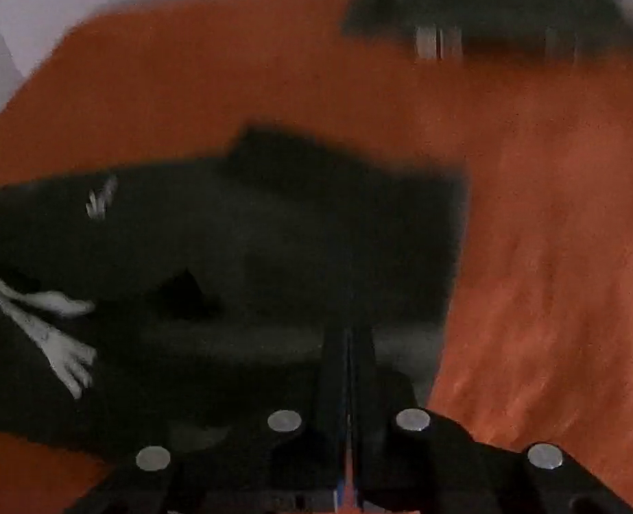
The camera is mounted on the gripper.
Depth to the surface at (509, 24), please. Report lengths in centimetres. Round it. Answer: Roughly 49 centimetres from the viewpoint.
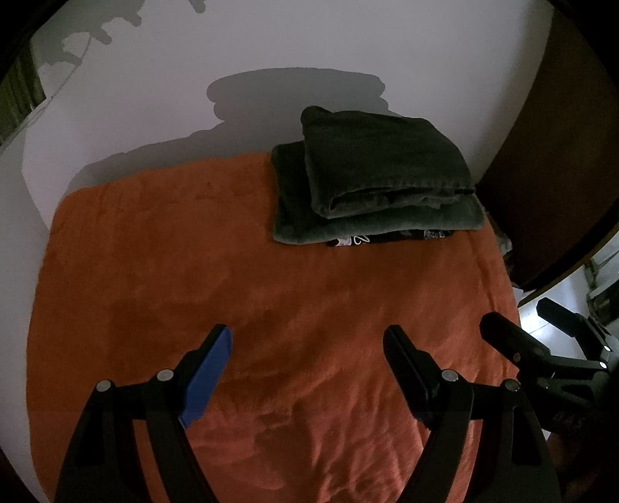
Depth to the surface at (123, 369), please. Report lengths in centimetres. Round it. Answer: Roughly 31 centimetres from the viewpoint.
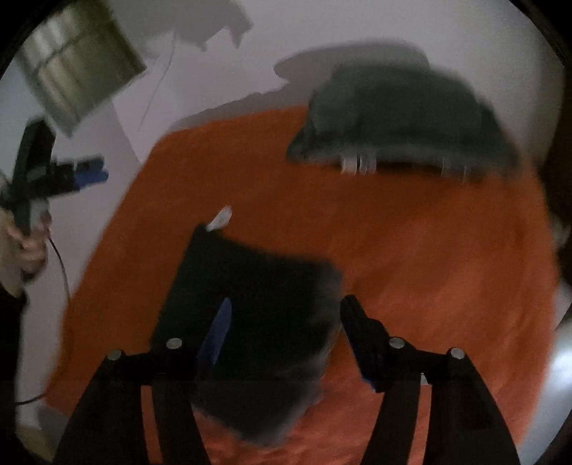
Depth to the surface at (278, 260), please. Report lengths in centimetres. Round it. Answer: Roughly 34 centimetres from the viewpoint.
